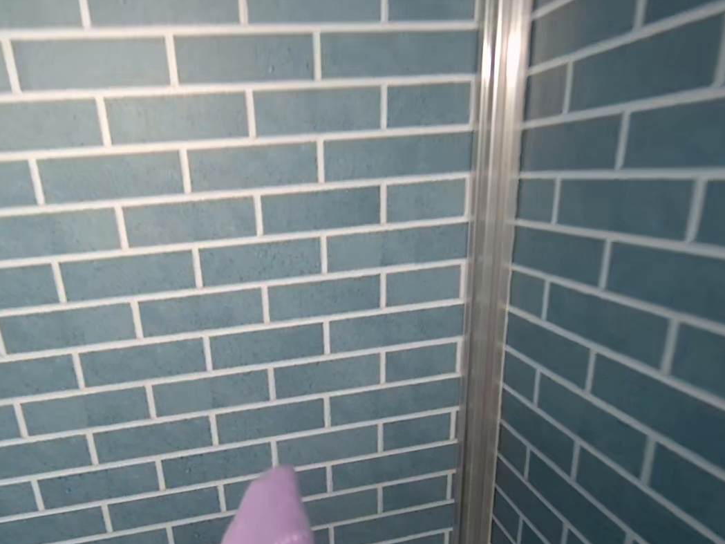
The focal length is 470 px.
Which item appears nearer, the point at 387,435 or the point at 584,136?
the point at 584,136

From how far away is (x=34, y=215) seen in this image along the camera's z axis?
375mm

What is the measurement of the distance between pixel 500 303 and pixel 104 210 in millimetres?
395

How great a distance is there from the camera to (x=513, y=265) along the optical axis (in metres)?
0.505

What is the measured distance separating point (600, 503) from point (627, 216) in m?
0.220

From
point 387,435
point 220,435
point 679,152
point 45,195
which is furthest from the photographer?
point 387,435

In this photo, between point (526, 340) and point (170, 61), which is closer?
point (170, 61)

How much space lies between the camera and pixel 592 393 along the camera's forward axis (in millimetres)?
415

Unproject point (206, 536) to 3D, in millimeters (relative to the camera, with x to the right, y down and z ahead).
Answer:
(-179, 284, 480)

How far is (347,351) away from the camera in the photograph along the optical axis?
497 mm

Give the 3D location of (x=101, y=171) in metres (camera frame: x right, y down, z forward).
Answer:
(-0.228, -0.081, 0.389)

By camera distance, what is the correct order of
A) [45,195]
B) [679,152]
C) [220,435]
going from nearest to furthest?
[679,152]
[45,195]
[220,435]

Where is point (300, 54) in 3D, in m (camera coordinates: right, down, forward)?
(-0.058, -0.173, 0.430)

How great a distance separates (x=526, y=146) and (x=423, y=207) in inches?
3.98

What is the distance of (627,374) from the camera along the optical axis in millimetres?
382

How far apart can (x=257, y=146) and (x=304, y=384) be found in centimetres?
22.7

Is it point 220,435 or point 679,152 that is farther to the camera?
point 220,435

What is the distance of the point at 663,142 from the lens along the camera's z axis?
35.4 cm

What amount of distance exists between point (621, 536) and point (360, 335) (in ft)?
0.892

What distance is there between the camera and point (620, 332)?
38.8 centimetres

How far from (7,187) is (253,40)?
0.785 ft

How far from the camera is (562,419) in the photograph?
0.448 m

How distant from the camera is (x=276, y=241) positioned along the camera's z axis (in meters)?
0.450
